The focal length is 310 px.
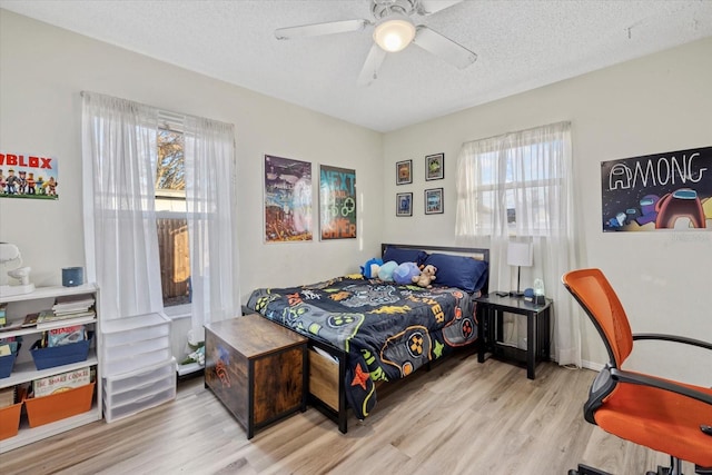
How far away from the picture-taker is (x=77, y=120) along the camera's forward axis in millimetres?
2199

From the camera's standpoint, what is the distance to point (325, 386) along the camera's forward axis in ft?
6.84

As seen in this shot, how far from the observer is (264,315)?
2.69m

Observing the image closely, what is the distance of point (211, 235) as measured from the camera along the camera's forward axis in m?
2.75

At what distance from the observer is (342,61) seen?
2.52 m

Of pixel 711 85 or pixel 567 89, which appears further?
pixel 567 89

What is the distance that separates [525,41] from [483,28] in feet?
1.29

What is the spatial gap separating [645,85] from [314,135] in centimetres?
301

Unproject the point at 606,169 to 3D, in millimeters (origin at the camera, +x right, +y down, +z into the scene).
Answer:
(2139, -579, 2664)

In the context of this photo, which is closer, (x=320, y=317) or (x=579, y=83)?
(x=320, y=317)

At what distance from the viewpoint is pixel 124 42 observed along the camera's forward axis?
2297mm

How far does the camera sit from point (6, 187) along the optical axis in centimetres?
197

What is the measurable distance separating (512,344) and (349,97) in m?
3.04

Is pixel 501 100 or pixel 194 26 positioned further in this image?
pixel 501 100

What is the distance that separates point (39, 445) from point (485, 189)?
4.03 metres

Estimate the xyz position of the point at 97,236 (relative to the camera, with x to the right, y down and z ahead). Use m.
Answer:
(-1.83, -0.01, 2.21)

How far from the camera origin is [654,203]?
7.99 ft

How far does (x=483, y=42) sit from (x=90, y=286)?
3229 millimetres

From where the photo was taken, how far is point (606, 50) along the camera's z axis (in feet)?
7.85

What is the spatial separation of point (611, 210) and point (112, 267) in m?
3.97

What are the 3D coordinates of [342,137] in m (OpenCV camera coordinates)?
(-0.18, -1.26, 3.94)

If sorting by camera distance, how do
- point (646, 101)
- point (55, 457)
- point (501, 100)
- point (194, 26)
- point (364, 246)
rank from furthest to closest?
point (364, 246), point (501, 100), point (646, 101), point (194, 26), point (55, 457)

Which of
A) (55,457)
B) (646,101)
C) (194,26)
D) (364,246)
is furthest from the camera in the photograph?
(364,246)
